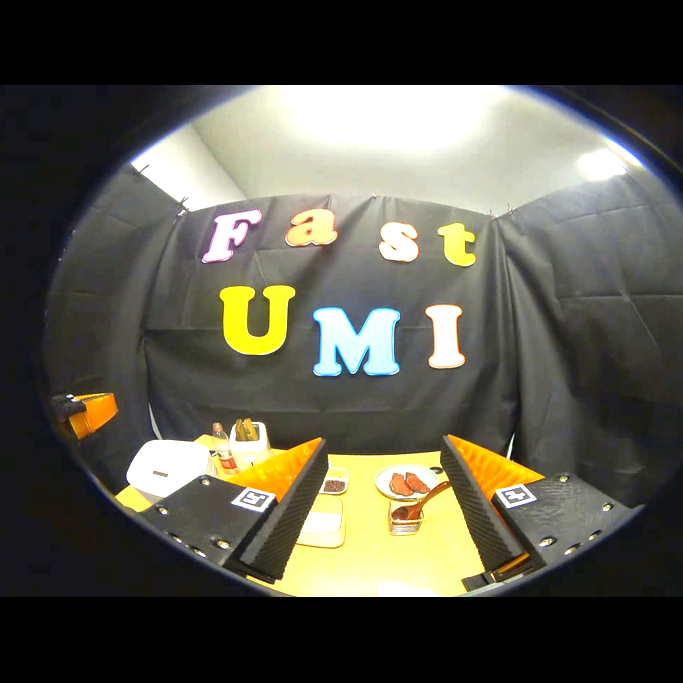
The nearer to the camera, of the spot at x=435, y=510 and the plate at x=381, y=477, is the spot at x=435, y=510.
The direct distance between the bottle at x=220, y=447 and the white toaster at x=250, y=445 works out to 0.113 metres.
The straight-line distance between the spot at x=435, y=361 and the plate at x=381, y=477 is 0.559 metres.
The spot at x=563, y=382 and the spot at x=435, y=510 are 0.719 metres apart.
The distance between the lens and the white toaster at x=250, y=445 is 0.572 metres.
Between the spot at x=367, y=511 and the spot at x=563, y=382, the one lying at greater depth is the spot at x=563, y=382.
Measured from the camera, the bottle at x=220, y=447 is 0.568 metres away.
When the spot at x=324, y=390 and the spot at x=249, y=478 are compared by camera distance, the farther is the spot at x=324, y=390.
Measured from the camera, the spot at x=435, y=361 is 0.887 metres away.
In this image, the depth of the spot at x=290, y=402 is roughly 0.882 metres.
